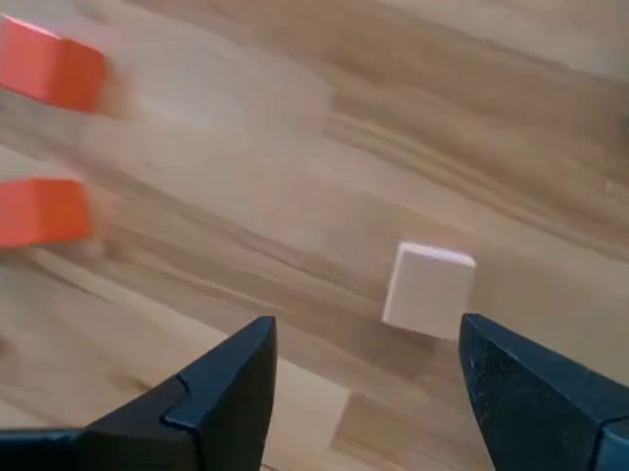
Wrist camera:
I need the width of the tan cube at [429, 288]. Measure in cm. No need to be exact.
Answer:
Roughly 3cm.
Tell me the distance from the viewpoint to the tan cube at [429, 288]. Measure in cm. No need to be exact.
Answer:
Maybe 18cm.
